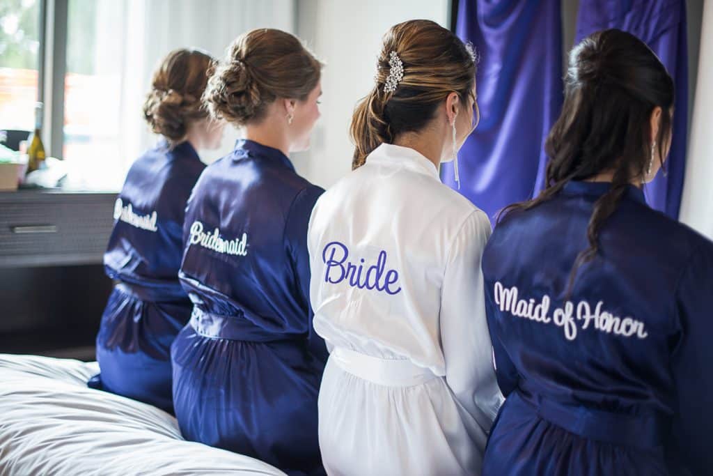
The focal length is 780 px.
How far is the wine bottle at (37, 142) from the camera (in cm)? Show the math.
Opposite edges: (37, 101), (34, 170)
Physical span ≈ 27.5 cm
Span in pixels = √((37 - 34)² + (170 - 101)²) = 69 px
Distance = focal length · physical span / span in pixels = 780 · 27.5 / 69 = 310.9 cm
